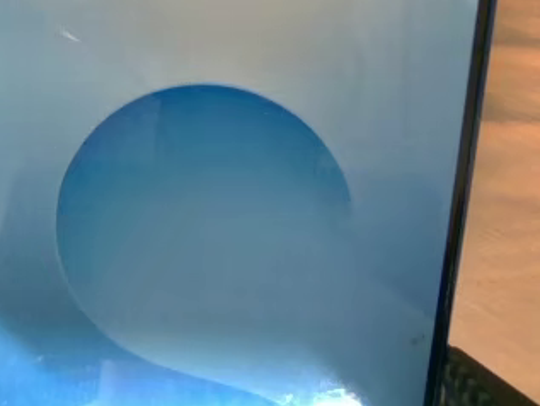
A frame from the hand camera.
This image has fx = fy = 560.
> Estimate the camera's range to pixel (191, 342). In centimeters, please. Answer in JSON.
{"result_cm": 8.9}
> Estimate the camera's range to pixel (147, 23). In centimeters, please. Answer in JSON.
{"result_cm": 7.5}
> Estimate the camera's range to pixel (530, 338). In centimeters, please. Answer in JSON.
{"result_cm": 14.0}
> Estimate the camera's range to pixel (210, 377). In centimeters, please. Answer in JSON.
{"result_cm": 9.1}
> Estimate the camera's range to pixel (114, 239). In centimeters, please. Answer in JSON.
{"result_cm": 8.3}
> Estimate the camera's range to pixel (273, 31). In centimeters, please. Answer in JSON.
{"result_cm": 7.7}
